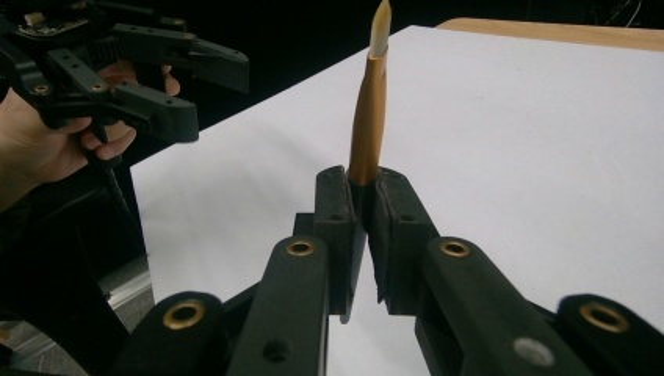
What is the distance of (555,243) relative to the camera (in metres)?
0.202

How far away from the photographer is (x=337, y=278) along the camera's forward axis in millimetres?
78

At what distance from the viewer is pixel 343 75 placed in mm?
491

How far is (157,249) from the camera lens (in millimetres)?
305

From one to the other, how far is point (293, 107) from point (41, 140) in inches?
11.22

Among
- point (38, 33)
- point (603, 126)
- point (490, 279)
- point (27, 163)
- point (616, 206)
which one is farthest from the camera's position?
point (603, 126)

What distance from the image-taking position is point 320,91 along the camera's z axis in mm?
472

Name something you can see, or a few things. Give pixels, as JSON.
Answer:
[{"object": "brush", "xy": [370, 118]}]

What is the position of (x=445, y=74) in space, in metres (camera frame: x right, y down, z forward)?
(0.138, -0.137, 0.409)

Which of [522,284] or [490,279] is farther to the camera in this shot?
[522,284]

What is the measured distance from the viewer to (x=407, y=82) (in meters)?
0.420

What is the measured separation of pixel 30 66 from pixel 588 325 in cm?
23.0

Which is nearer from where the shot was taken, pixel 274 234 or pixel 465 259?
pixel 465 259

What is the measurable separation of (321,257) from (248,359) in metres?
0.026

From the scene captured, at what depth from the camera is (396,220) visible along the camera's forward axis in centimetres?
7.8

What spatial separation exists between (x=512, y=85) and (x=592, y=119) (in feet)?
0.305

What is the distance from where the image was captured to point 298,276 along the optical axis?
0.063 m

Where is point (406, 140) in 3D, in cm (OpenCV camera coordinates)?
(7.2, -4.6, 32.7)
